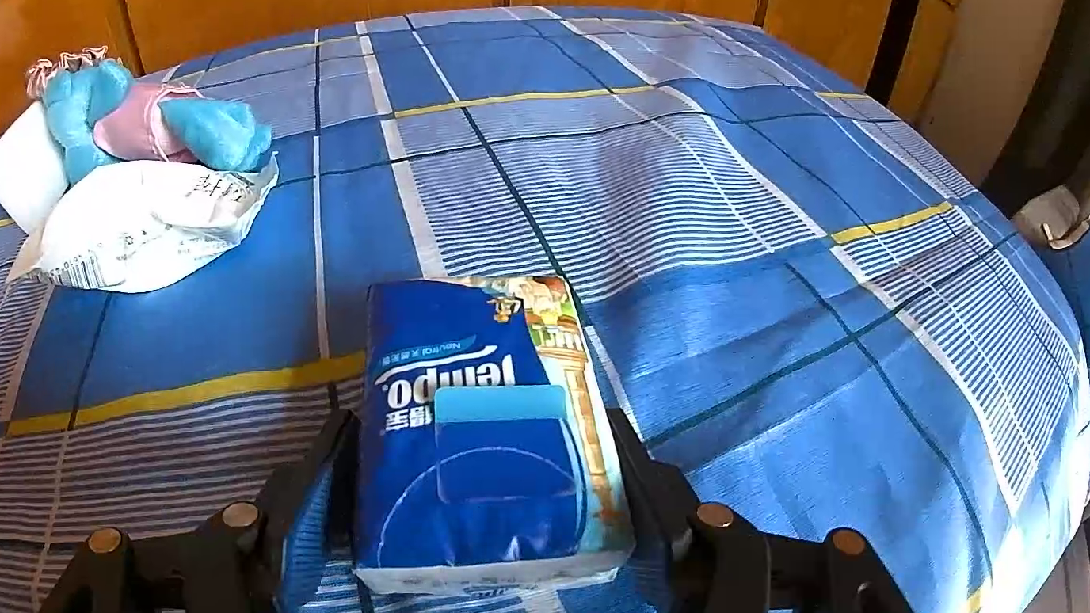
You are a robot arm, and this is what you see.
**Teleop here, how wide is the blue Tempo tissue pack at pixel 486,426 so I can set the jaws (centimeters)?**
5.0

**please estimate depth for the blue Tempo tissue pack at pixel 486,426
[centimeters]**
9.2

